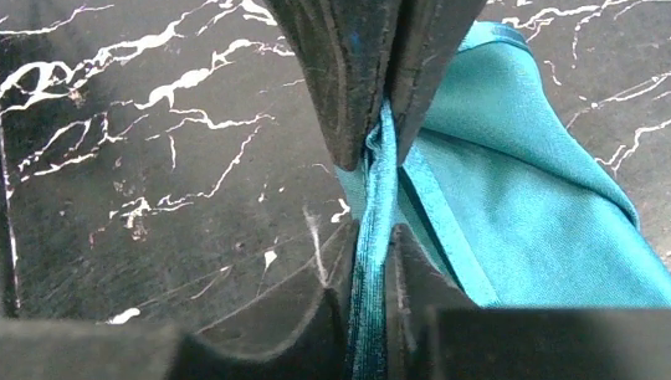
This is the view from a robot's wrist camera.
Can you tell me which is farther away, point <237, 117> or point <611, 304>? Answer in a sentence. Point <237, 117> is deeper.
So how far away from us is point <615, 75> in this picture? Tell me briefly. Depth: 208 mm.
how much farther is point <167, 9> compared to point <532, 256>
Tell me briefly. By about 99 mm.
